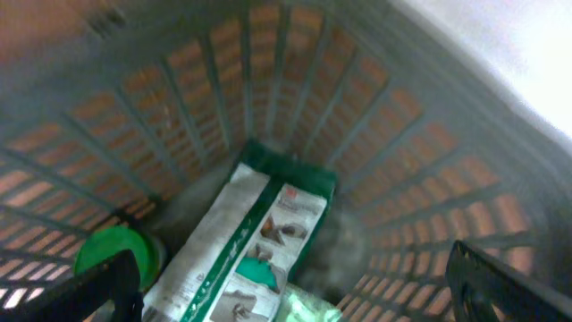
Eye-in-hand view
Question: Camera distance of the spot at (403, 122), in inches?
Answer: About 9.5 in.

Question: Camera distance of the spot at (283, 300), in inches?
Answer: About 11.7 in.

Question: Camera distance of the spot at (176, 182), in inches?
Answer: About 13.8 in.

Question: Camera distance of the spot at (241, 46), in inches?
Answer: About 10.1 in.

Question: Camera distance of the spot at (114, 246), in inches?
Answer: About 10.8 in.

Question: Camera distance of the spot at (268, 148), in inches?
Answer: About 16.4 in.

